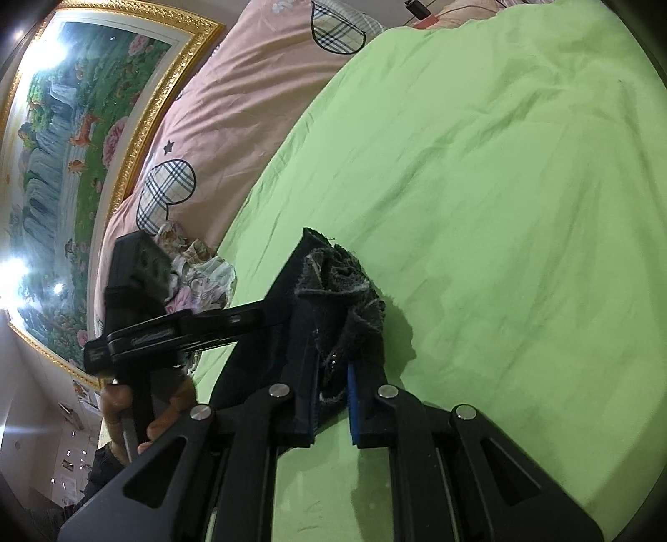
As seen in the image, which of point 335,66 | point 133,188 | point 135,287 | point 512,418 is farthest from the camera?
point 133,188

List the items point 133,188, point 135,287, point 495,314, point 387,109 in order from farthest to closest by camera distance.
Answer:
point 133,188, point 387,109, point 135,287, point 495,314

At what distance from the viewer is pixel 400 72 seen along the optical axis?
0.844 feet

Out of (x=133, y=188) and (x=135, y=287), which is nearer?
(x=135, y=287)

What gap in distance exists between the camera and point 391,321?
4.87 inches

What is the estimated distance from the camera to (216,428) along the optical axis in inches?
2.57

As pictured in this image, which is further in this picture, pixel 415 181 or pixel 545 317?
pixel 415 181

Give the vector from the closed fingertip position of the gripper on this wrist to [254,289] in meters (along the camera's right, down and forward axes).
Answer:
(-0.113, -0.016, 0.234)

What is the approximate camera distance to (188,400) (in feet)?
0.52

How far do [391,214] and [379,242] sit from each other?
21 mm

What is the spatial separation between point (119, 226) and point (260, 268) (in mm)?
492

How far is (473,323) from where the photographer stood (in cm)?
8.7

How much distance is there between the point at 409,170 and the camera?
162mm

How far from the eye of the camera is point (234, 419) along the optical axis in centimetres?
7.0

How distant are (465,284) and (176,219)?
0.60m

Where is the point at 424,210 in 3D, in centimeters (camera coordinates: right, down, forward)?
(5.3, -3.7, 13.6)

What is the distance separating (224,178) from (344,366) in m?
0.52

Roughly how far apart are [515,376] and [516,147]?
0.11m

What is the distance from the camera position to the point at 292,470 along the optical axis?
125 millimetres

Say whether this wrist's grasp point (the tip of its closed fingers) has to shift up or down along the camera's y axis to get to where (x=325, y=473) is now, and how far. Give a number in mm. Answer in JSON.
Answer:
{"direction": "down", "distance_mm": 69}

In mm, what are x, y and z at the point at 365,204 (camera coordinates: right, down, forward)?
(26, -54, 191)

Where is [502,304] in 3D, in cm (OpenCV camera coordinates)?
(6.3, 1.1, 7.9)

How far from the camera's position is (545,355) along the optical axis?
58mm

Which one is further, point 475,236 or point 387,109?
point 387,109

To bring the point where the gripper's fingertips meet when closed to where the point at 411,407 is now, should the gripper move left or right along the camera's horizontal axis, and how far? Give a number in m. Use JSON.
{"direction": "right", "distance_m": 0.024}

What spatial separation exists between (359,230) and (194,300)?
45.4 cm

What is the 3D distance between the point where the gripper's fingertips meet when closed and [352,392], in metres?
0.04
